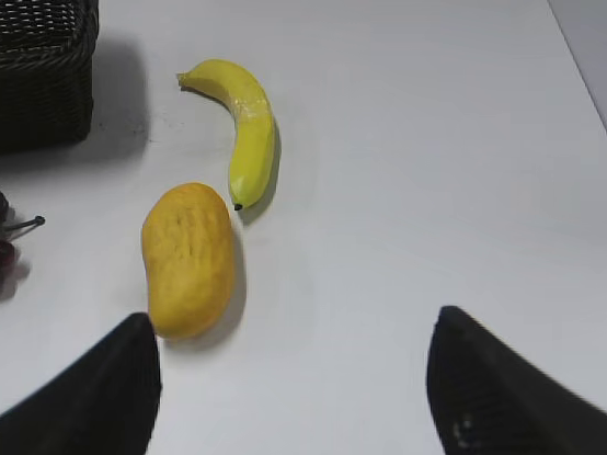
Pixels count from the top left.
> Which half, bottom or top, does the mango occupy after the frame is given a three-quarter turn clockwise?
bottom
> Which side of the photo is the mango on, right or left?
left
